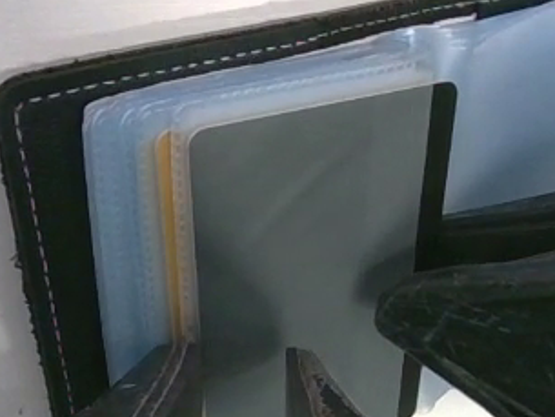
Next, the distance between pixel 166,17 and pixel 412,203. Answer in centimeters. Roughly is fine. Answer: ~6 centimeters
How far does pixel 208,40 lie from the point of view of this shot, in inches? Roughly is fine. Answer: 5 inches.
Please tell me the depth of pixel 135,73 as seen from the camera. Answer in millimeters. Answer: About 130 millimeters from the camera.
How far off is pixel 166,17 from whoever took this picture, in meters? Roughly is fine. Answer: Close to 0.13 meters.
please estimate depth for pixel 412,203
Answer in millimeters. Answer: I'd say 165 millimeters.
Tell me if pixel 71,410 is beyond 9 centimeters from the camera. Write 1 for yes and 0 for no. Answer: 1
